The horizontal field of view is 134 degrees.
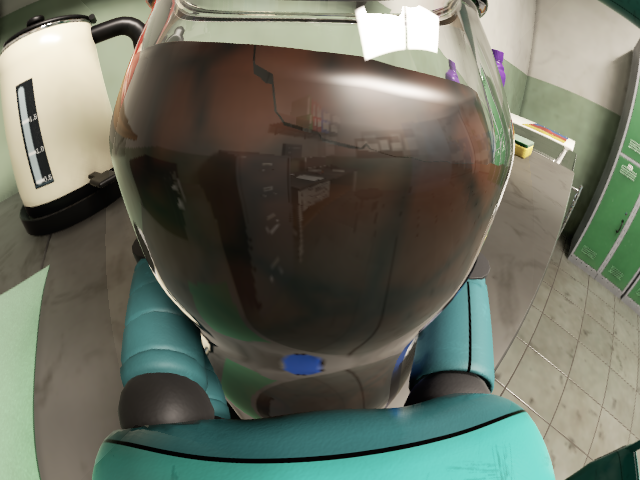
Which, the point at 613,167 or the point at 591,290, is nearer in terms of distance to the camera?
the point at 613,167

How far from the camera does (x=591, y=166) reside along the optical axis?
1.386m

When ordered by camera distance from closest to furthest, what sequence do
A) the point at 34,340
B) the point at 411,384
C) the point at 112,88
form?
the point at 411,384, the point at 34,340, the point at 112,88

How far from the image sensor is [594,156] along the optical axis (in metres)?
1.334

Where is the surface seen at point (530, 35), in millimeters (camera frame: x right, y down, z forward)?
(1696, -1648, 1281)

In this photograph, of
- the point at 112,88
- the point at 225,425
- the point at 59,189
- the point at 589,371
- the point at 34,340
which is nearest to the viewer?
the point at 225,425

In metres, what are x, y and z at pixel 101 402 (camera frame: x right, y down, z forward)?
(-0.109, 0.081, 0.088)

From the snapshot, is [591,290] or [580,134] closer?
[591,290]

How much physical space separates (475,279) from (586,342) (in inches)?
70.25

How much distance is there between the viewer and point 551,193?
12.20 inches

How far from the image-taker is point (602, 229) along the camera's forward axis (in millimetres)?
1198

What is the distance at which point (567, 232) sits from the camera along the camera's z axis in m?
1.751

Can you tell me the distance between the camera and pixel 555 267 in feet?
4.721

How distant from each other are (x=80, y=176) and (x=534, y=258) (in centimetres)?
44.0

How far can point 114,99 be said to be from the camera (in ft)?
1.158

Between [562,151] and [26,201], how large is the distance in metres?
1.371

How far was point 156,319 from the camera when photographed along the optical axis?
1.85 inches

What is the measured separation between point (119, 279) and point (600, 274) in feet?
8.307

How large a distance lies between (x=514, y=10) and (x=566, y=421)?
2.291m

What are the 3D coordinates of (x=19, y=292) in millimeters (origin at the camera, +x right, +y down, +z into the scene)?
(-253, 44, 125)

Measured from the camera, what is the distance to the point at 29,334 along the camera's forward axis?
102mm

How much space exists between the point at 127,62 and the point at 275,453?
0.574 meters

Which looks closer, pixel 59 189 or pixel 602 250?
pixel 59 189
